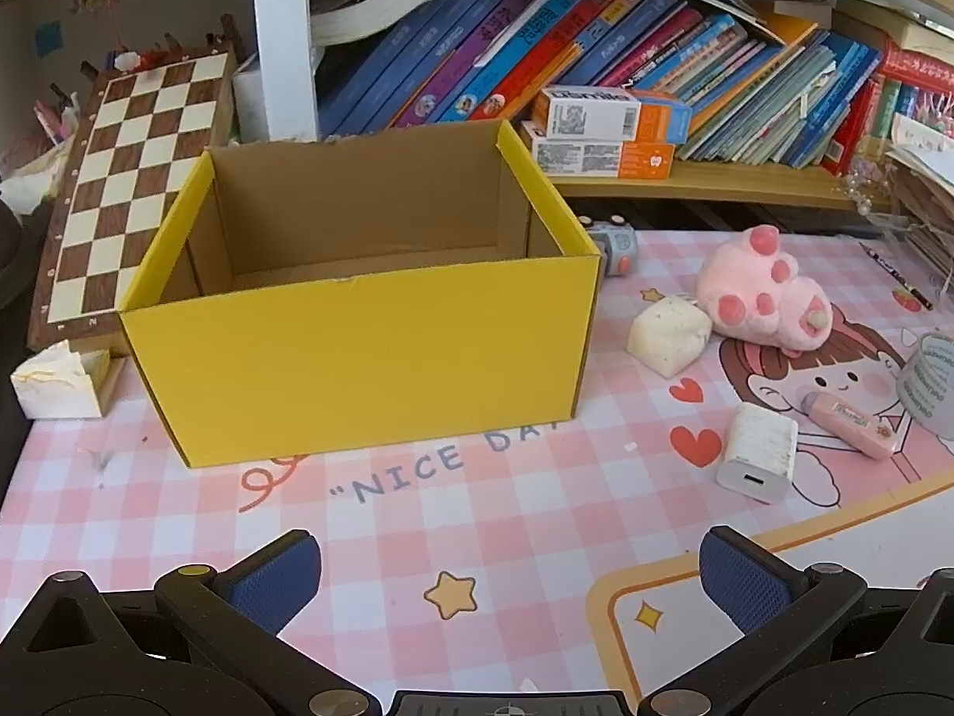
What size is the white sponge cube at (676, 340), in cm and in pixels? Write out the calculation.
Physical span ≈ 5.0 cm
Endpoints: (643, 310), (696, 358)
Apparent span = sqrt((696 - 643)^2 + (358 - 310)^2) = 72 px
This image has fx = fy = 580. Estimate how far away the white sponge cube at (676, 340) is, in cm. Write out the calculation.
Distance = focal length * physical span / apparent span = 580 * 5.0 / 72 = 40.3 cm
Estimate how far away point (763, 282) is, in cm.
38.5
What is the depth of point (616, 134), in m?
0.51
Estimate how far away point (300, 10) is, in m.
0.34
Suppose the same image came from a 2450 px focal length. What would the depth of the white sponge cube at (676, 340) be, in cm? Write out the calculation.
Distance = focal length * physical span / apparent span = 2450 * 5.0 / 72 = 170.1 cm
